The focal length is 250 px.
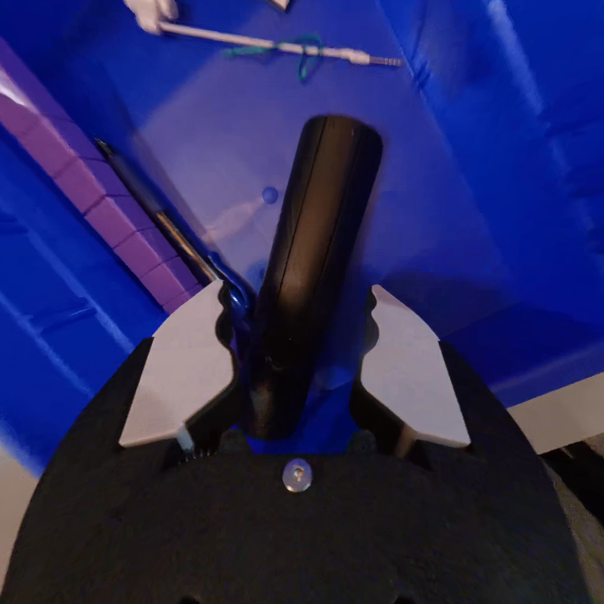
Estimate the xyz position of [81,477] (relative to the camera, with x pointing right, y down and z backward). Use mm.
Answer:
(-46, 36, -53)

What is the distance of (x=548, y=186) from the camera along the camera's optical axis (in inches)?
3.77

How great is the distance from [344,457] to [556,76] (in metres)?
0.121

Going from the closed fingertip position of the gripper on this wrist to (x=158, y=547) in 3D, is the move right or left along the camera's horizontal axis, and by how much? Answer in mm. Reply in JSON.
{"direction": "left", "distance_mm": 22}

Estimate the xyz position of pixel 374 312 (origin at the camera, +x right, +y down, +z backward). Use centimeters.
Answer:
(2.9, 0.4, -10.1)

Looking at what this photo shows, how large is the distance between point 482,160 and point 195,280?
0.545 feet

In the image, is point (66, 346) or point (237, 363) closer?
point (237, 363)

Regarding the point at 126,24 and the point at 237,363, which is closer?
the point at 237,363

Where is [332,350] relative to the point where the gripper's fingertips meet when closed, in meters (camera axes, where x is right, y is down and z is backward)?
(0.022, 0.042, -0.027)

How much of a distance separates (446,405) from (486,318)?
11.4cm

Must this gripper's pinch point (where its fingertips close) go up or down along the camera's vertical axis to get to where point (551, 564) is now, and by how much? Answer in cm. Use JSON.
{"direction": "down", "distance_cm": 5.3}

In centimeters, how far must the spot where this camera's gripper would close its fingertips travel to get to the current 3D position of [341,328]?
4.3

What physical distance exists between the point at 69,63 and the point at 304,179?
0.154m

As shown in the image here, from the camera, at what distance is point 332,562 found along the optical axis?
40mm

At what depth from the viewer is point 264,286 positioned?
136 millimetres

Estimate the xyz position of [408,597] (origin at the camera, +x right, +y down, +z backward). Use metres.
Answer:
(0.015, 0.043, -0.037)

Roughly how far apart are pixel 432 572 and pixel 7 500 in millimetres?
426

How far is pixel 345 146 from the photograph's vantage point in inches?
4.48

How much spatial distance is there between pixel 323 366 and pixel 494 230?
0.418 ft

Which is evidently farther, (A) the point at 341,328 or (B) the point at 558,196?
(A) the point at 341,328

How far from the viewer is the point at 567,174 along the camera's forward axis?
0.287 feet

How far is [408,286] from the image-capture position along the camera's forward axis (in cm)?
15.5

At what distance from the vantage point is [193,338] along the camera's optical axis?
3.47 inches

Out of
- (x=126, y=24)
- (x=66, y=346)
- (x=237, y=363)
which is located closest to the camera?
(x=237, y=363)

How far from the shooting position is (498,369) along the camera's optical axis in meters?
0.122

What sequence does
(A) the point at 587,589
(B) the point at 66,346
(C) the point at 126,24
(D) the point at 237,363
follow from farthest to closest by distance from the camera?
(C) the point at 126,24 → (B) the point at 66,346 → (D) the point at 237,363 → (A) the point at 587,589

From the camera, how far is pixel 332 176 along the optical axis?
0.381 feet
